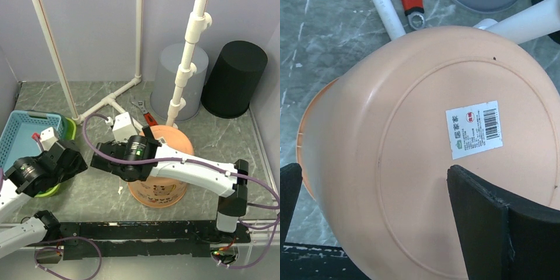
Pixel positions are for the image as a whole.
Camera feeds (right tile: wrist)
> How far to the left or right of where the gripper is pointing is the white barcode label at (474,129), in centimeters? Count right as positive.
6.4
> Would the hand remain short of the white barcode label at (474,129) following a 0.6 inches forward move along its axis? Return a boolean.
True
